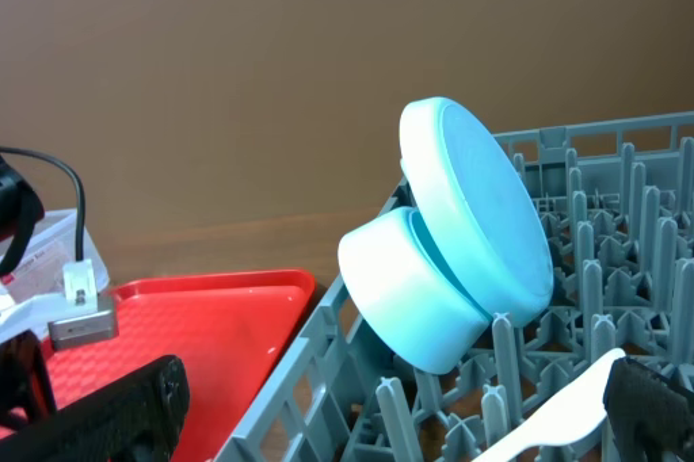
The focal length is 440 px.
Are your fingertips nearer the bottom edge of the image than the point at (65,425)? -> no
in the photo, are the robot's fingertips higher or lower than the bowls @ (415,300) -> lower
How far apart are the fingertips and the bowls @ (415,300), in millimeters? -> 167
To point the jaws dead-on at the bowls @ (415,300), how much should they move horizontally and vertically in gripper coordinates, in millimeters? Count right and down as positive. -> (10, 82)
